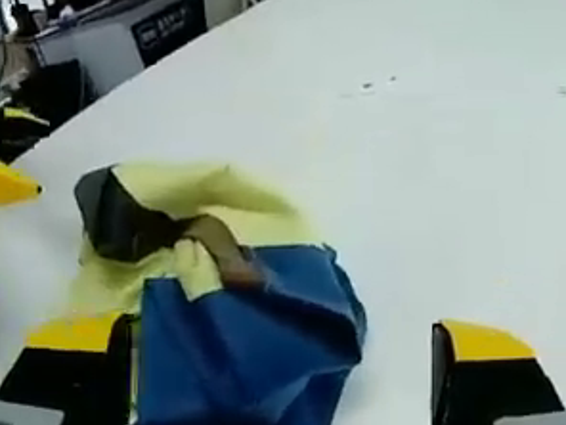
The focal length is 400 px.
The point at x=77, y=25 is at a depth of 1958 mm.
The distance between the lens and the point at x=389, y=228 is 272 mm.
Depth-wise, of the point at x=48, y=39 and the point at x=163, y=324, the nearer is the point at x=163, y=324.
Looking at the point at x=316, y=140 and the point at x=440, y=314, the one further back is the point at x=316, y=140.
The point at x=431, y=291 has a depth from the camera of 224 mm.
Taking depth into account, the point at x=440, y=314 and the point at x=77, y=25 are 2448 mm apart.
